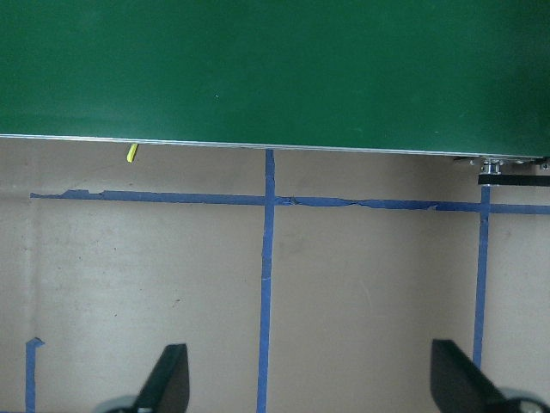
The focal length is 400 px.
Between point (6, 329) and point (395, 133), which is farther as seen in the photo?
point (6, 329)

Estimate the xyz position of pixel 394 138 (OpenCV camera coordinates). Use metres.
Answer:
(0.106, -0.061, 0.362)

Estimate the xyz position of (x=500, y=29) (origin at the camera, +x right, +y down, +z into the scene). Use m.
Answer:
(0.206, -0.164, 0.368)

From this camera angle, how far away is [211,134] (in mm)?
353

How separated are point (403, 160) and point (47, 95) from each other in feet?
1.154

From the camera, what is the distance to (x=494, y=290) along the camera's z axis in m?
0.443

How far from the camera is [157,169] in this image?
0.422 meters

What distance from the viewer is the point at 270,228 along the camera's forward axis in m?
0.429

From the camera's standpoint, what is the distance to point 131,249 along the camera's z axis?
42.3 centimetres

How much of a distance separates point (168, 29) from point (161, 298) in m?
0.267

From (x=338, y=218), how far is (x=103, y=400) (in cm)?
32.1

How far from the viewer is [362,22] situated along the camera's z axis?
36.0 cm

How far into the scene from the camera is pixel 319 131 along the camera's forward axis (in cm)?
35.8

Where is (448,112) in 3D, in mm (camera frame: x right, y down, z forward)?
(156, -86, 365)

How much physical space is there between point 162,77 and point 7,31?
139 mm

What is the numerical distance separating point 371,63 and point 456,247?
8.76 inches

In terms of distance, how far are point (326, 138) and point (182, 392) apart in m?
0.266

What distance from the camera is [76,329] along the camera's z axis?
42.3cm

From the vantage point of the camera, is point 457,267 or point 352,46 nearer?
point 352,46

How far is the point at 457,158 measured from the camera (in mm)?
433

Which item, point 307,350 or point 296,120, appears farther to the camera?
point 307,350
